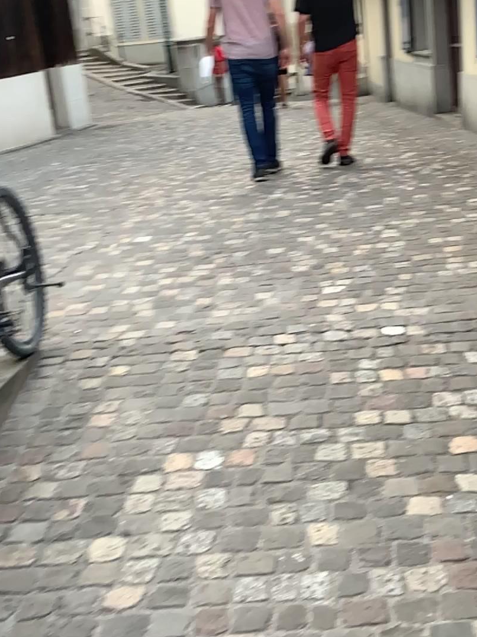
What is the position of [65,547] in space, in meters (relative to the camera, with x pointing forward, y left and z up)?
(2.53, 0.44, -0.59)

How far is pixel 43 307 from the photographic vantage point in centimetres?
349

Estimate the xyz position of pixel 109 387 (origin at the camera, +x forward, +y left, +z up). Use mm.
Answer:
(3456, 456, -245)

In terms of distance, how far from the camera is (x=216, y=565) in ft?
7.80

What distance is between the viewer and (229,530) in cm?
251

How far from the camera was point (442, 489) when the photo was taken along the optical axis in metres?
2.56

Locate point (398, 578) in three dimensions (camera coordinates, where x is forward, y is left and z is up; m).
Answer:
(2.24, -0.38, -0.61)

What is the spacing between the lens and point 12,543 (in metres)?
2.58

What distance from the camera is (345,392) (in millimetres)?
3173

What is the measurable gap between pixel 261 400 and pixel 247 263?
165 centimetres

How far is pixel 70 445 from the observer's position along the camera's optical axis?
3.06 m

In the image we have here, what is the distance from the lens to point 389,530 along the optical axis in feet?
7.94

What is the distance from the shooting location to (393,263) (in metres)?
4.49
